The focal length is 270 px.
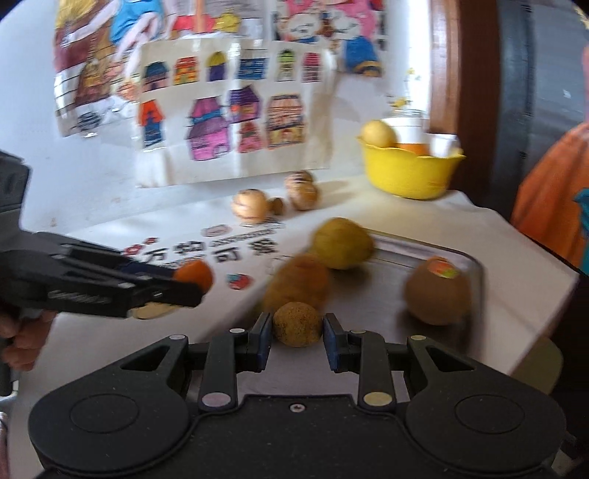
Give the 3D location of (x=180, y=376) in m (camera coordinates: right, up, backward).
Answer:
(-0.036, -0.038, -0.074)

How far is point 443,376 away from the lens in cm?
5.9

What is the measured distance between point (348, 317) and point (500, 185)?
657 mm

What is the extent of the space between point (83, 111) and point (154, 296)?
0.391 metres

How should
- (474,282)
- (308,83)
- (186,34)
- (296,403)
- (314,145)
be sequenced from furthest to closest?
(314,145), (308,83), (186,34), (474,282), (296,403)

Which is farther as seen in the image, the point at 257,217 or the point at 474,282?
the point at 257,217

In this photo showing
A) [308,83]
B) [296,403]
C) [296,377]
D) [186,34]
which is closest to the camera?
[296,403]

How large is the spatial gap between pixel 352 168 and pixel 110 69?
52.2cm

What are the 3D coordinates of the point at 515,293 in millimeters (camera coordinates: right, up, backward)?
(259, -46, -249)

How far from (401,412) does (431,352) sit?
0.037 metres

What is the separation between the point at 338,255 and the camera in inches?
10.79

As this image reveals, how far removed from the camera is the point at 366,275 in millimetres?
286

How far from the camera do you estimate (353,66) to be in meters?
0.456

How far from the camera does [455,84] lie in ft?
1.363

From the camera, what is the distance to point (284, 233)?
37.0cm

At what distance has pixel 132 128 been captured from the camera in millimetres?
360

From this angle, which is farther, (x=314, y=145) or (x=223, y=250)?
(x=314, y=145)

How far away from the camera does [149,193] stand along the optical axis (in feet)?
1.398

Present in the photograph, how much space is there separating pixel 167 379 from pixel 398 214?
0.420 m

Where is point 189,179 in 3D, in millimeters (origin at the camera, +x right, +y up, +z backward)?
(-185, 128, -433)

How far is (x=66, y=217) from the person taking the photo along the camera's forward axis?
369mm

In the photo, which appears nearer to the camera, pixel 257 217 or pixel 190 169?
pixel 257 217

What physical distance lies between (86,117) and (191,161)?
0.214 meters
